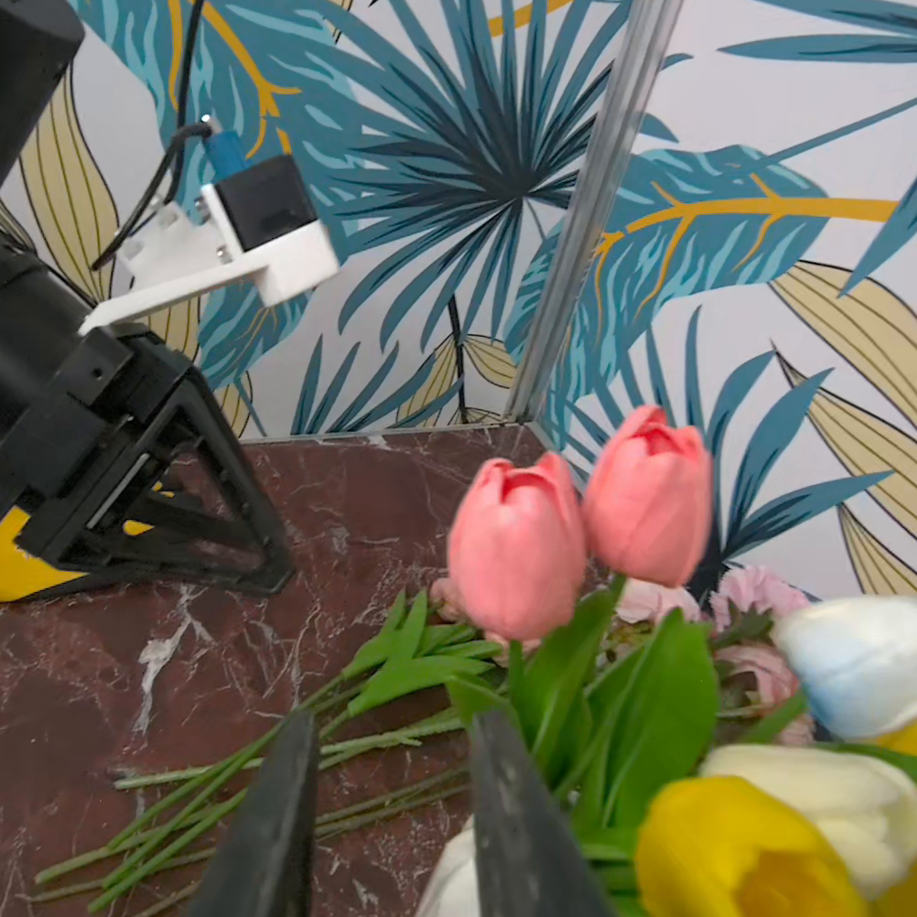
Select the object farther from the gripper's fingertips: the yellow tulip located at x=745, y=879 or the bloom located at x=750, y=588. bloom
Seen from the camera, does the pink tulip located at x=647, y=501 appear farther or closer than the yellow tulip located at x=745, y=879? farther
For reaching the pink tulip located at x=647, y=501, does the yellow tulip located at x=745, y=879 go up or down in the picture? up
